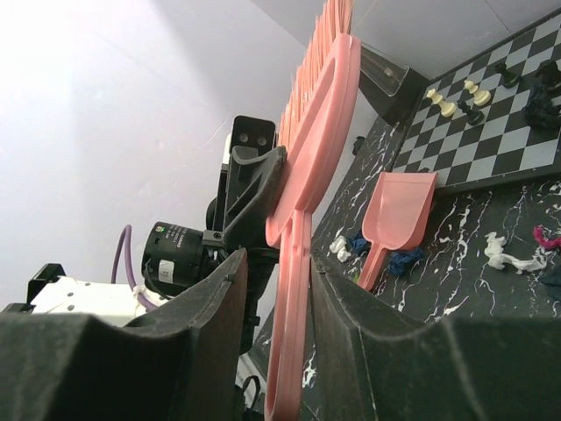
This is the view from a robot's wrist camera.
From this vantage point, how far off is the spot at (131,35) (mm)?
746 millimetres

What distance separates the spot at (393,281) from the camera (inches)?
20.4 inches

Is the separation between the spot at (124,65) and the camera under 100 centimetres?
Yes

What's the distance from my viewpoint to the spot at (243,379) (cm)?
74.8 centimetres

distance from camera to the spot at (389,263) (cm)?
51.7 centimetres

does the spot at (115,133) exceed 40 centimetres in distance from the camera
Yes

